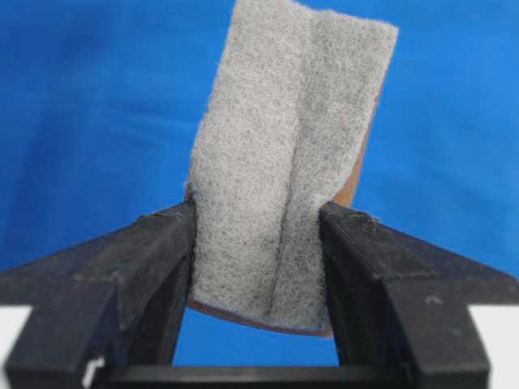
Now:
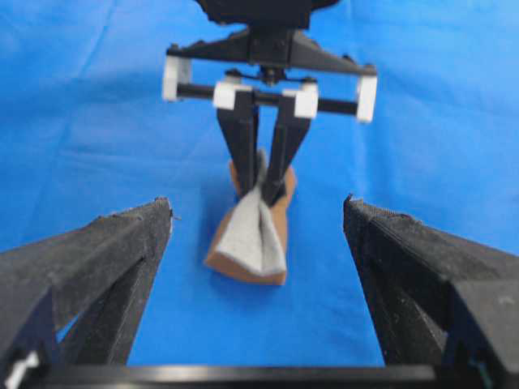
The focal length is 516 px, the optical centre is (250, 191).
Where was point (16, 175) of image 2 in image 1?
[50, 148]
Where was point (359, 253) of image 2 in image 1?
on the gripper
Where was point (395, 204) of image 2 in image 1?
out of view
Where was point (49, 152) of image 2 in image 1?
[93, 113]
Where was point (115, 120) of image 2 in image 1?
[185, 61]
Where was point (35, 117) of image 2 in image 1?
[72, 50]
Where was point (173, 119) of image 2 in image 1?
hidden
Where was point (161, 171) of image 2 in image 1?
hidden
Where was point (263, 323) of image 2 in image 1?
out of view
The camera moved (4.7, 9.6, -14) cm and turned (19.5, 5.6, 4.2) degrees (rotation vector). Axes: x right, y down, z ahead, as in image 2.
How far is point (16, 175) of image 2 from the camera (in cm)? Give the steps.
Same point in image 1: (50, 148)
Lens distortion: small
Corrected for the turn = (50, 148) rotated by (-19.5, -5.6, -4.2) degrees = (-16, 347)
Parallax in y = 347 − 175 = 172 px
Pixels from centre = 347 − 191 = 156 px
Depth = (focal length × move down − pixels from centre × move ahead) / parallax = (516 × 9.6 − 156 × (-14)) / 172 = (4953.6 − (-2184)) / 172 = 7137.6 / 172 = 41.5 cm
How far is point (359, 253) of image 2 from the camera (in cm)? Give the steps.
Same point in image 1: it moves with the camera, so can't triangulate
Estimated depth ≈ 14.9 cm
